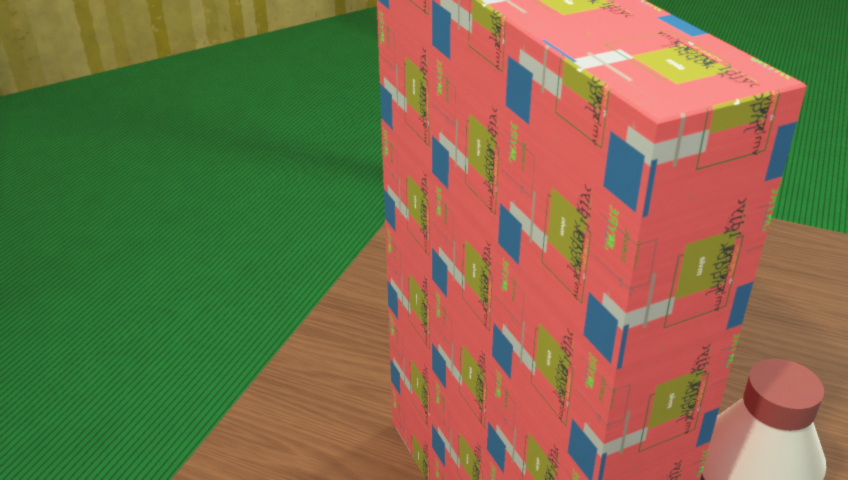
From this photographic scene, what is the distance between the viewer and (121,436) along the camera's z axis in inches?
64.81

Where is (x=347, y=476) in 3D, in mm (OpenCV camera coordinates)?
(-44, 137, 505)

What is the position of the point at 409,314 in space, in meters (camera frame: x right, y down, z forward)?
(-0.008, 0.039, 0.453)

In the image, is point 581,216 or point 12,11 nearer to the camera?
point 581,216

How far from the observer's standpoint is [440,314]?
0.41 meters

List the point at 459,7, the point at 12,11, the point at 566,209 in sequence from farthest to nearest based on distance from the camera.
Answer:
the point at 12,11 → the point at 459,7 → the point at 566,209

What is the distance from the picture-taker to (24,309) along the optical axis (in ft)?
6.40

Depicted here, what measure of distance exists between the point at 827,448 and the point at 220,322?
1.55 meters

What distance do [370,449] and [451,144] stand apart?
0.24 meters

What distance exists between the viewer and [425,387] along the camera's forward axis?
0.46m

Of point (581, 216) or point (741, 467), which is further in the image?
point (741, 467)

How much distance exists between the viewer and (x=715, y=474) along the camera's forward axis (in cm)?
38.9

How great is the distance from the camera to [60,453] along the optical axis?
161.3 centimetres

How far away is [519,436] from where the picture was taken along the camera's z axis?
36.1 cm

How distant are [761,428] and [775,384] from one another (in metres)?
0.02

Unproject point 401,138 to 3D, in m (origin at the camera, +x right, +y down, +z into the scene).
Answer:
(-0.010, -0.046, 0.399)

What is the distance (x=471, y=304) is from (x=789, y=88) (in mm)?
169

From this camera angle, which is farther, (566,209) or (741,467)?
(741,467)

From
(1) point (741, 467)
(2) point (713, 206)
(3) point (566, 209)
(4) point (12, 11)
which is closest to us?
(2) point (713, 206)

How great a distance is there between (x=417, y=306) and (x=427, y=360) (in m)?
0.03

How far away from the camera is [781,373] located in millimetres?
375

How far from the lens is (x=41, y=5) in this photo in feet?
9.07

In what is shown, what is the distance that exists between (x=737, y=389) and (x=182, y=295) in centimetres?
161.4
